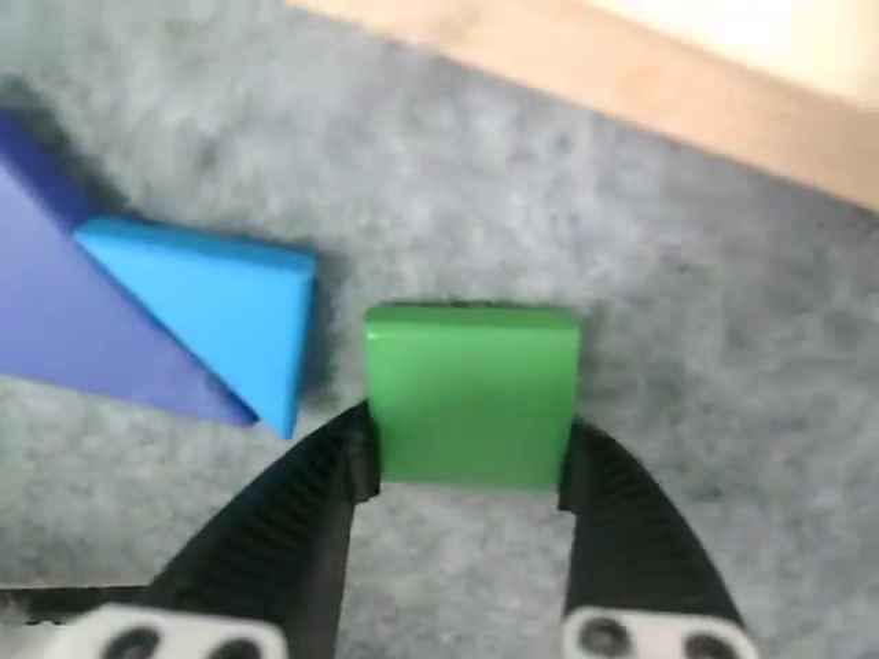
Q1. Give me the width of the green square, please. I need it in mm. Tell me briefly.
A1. The green square: about 34 millimetres.

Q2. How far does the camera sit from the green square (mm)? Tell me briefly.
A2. Close to 100 millimetres.

